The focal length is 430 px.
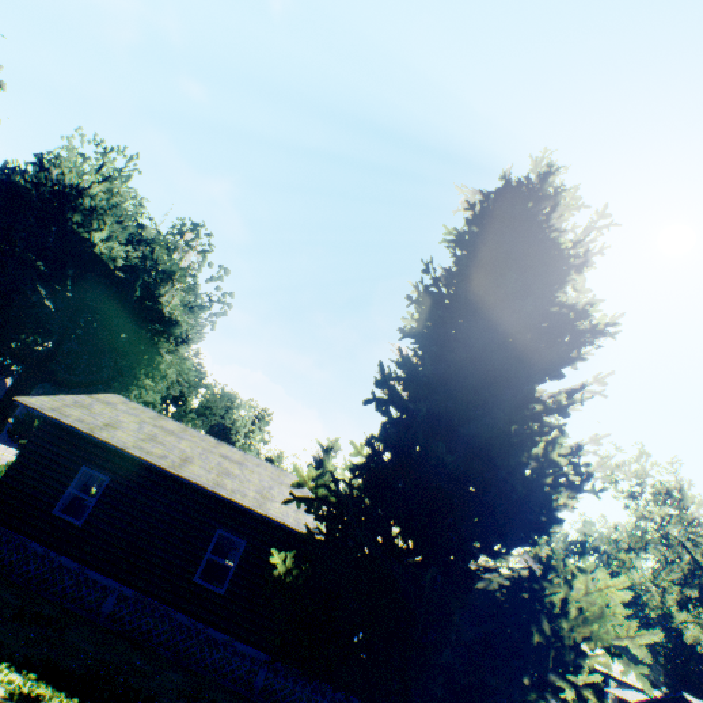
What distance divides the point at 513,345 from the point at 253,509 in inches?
360

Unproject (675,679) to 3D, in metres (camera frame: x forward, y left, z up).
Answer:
(72.46, -48.99, -49.51)

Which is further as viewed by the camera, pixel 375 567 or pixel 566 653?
pixel 375 567

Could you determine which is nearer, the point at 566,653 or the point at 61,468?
the point at 566,653

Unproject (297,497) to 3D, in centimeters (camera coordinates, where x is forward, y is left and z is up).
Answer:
(1212, 149, -396)

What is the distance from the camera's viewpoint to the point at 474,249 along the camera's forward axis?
1579cm

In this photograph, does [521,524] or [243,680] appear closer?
[521,524]

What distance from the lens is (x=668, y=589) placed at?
32.1 metres

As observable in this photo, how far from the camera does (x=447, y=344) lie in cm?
1374

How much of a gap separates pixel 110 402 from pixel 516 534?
1614 centimetres

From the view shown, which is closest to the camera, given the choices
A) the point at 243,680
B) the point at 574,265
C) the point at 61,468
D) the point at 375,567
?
the point at 375,567

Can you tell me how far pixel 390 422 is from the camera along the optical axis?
474 inches

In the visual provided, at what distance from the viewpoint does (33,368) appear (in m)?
30.8

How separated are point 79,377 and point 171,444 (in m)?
20.6

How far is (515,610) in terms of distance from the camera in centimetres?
948

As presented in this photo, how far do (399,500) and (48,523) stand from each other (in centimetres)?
1112

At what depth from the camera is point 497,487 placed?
439 inches

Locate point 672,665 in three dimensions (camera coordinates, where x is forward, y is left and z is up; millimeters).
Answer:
(71958, -48354, -47226)

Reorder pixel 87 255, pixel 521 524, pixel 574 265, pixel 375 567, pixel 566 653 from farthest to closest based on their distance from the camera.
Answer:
pixel 87 255, pixel 574 265, pixel 521 524, pixel 375 567, pixel 566 653

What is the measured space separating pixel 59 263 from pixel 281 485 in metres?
18.5

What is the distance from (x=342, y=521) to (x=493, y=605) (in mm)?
4127

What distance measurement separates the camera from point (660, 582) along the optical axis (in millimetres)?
31992

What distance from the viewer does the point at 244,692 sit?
1304 centimetres
